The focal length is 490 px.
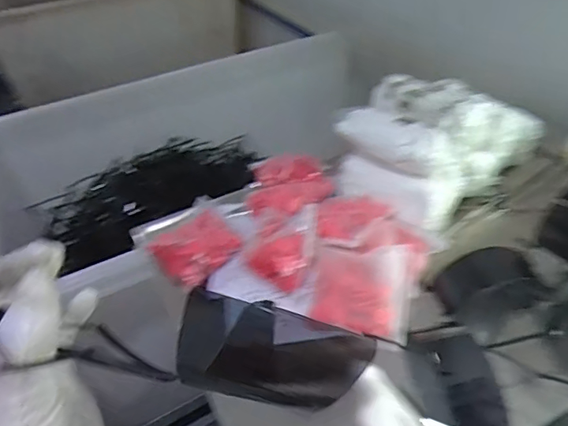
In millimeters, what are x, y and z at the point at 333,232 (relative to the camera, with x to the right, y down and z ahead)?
(72, 28, 711)

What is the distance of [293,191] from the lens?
2.719 ft

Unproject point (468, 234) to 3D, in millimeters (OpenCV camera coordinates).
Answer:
(293, 34, 761)

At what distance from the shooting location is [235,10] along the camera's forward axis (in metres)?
2.515

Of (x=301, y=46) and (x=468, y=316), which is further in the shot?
(x=301, y=46)

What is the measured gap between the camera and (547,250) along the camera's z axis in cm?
67.1

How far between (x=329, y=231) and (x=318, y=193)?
0.525 ft

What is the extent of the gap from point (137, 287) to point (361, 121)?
494 mm

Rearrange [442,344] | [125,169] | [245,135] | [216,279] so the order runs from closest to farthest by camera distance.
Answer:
[442,344]
[216,279]
[125,169]
[245,135]

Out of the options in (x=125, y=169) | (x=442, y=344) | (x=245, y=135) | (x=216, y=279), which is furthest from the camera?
(x=245, y=135)

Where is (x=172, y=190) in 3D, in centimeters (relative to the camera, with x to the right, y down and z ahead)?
(-31.7, -6.4, 144.1)

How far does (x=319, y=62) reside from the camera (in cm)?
183.3

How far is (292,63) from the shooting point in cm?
178.2

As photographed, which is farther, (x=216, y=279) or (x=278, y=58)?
(x=278, y=58)

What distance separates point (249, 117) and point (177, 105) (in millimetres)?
246

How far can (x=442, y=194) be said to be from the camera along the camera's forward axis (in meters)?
0.742

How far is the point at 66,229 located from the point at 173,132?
496mm

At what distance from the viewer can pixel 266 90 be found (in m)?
1.738

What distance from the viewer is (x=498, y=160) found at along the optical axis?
0.806 metres

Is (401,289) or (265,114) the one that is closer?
(401,289)

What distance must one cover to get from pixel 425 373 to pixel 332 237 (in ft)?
0.732

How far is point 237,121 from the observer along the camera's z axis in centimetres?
172.0

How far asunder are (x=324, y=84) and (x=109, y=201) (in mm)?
900
